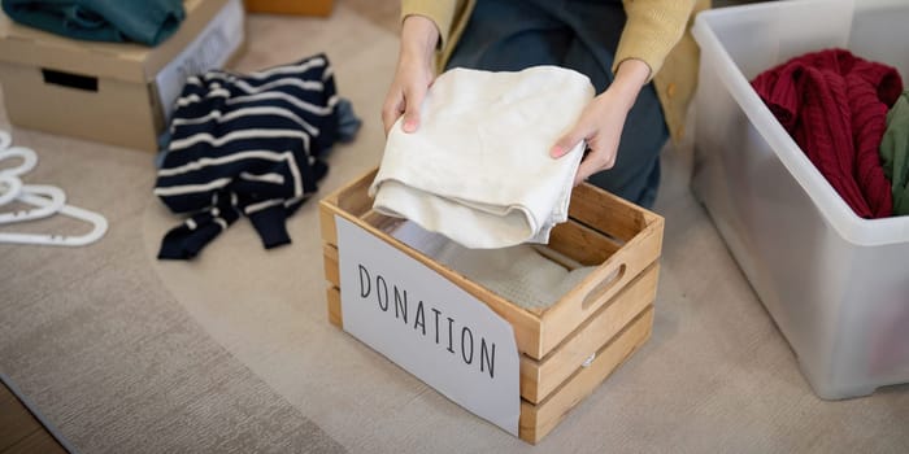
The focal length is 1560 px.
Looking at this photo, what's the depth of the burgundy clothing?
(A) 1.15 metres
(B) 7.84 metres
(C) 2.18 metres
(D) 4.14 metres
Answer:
C
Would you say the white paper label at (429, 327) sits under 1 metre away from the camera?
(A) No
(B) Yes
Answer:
A
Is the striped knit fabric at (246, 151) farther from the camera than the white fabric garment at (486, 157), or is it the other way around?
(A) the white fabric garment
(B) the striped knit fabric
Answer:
B
